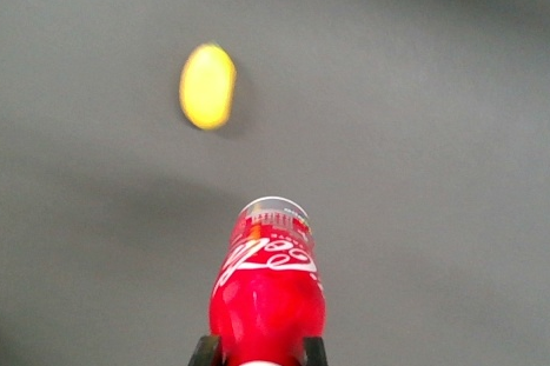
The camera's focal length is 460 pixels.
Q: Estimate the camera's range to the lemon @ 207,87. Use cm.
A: Approximately 46.2 cm.
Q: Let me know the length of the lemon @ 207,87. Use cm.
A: That's around 9.5 cm.
